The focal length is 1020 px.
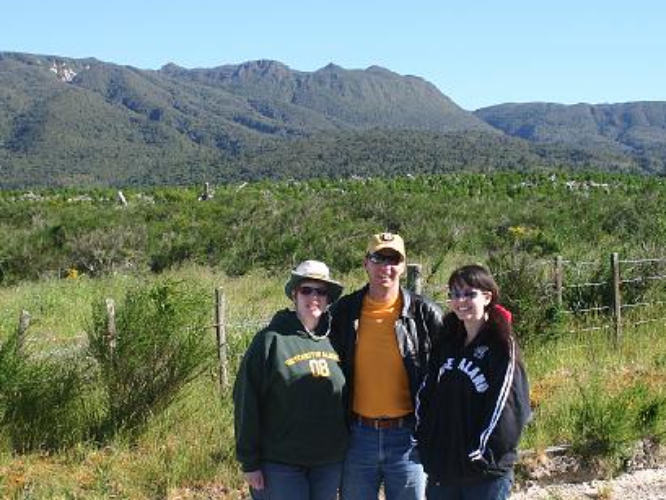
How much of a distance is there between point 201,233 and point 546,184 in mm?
22085

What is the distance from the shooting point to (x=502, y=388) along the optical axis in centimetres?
473

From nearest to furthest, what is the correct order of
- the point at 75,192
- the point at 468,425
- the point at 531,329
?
the point at 468,425 → the point at 531,329 → the point at 75,192

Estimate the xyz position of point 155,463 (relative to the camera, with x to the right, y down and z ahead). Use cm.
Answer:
(-128, 154, 732)

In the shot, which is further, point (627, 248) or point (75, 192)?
point (75, 192)

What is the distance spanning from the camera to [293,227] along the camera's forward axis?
2815cm

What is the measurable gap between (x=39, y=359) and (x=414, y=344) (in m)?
4.22

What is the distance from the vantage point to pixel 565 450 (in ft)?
27.6

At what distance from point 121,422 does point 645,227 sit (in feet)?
71.9

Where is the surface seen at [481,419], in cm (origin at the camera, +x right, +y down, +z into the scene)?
(69, 79, 477)

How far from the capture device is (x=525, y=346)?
10818mm

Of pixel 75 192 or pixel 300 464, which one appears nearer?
pixel 300 464

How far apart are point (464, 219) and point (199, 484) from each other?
2321cm

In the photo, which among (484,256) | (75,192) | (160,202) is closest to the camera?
(484,256)

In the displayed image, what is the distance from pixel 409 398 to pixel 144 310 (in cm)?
364

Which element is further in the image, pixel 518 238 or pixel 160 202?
pixel 160 202

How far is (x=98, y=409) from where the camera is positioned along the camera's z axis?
7957mm

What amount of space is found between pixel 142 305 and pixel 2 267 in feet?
55.1

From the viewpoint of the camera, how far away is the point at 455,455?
476 cm

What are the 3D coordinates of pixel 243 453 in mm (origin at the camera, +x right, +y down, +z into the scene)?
(-433, 985, 4904)

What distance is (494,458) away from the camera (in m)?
4.78

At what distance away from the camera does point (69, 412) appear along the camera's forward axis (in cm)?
778

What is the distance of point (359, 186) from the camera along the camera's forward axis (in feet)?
145
